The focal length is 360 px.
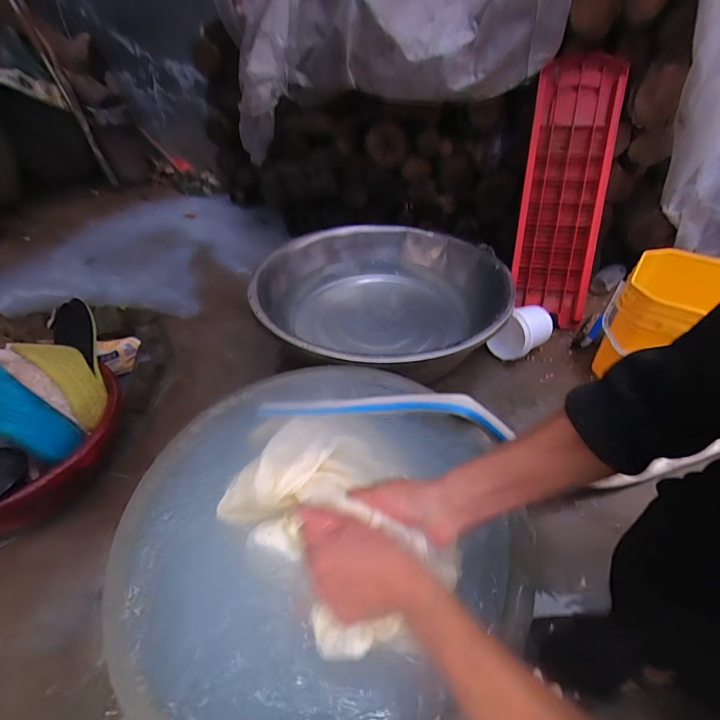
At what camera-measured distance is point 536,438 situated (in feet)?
1.118

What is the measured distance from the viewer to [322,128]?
1.070m

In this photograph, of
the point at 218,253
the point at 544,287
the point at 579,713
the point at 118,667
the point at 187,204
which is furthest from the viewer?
the point at 187,204

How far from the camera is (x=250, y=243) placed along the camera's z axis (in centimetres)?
141.9

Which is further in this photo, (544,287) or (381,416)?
(544,287)

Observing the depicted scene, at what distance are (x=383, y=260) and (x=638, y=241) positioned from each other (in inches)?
28.91

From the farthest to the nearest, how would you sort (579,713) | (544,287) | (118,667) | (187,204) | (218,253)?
1. (187,204)
2. (218,253)
3. (544,287)
4. (118,667)
5. (579,713)

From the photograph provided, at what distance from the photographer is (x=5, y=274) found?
1.137 m

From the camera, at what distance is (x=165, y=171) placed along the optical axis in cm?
167.9

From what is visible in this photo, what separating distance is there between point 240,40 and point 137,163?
877 millimetres

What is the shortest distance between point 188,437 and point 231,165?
4.488 ft

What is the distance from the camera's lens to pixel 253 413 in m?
0.597

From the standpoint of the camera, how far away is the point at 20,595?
1.813 feet

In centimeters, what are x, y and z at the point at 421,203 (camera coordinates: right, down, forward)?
(19.9, -50.4, 117.6)

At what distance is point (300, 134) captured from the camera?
3.566 feet

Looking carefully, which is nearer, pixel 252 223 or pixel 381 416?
pixel 381 416

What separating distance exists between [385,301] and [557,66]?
2.271 feet

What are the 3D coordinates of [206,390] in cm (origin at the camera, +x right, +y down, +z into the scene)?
(-39.5, 7.7, 93.9)

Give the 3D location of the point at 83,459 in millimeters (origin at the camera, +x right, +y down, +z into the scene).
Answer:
(-438, 158, 576)

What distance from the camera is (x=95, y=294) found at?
1.164m

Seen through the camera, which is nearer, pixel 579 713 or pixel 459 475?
pixel 579 713

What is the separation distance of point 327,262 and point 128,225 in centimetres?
98.4

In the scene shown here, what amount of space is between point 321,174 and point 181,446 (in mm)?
891
